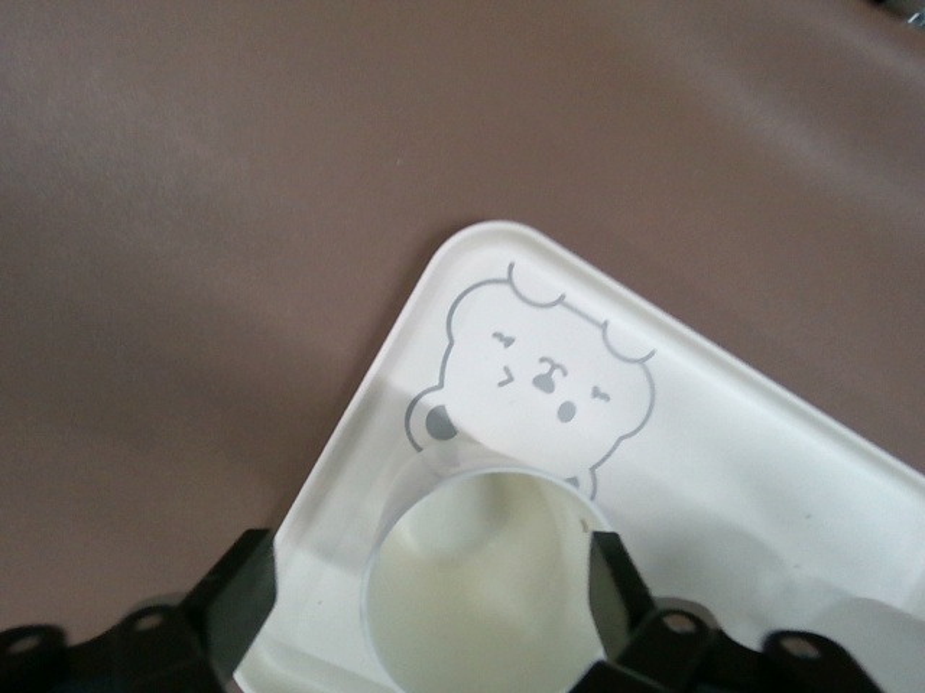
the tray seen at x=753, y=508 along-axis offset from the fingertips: 10.0 centimeters.
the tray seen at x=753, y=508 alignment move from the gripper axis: Right: 14.7 centimeters and down: 2.1 centimeters.
